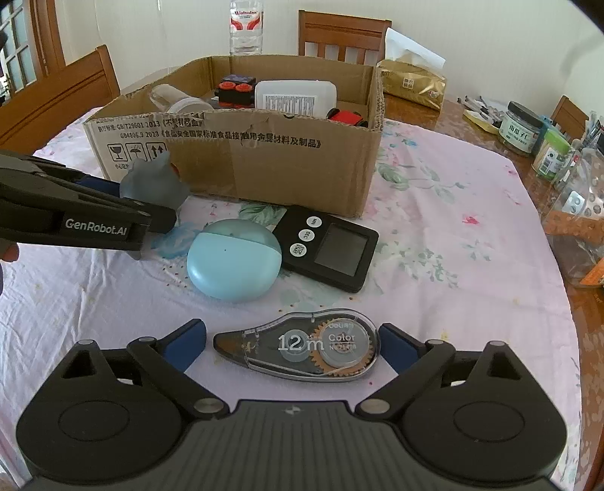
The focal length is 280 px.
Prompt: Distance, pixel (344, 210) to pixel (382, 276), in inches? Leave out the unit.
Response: 2.2

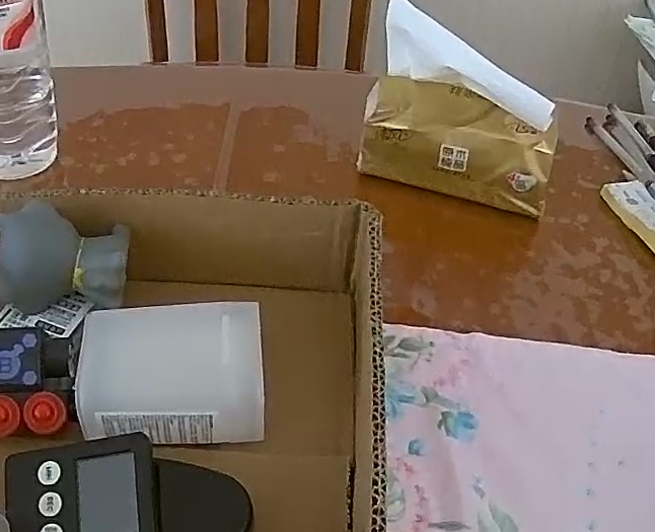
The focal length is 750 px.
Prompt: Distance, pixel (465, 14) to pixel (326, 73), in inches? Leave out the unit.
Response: 28.1

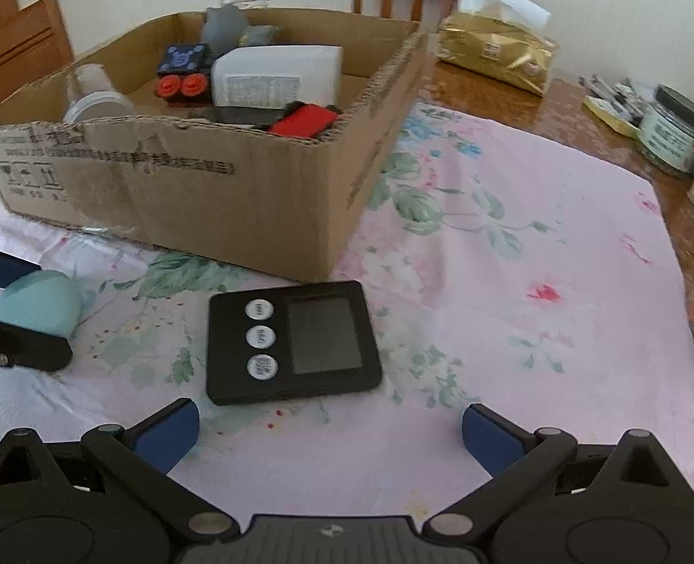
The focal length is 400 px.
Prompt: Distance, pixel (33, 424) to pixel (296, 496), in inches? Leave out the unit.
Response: 4.8

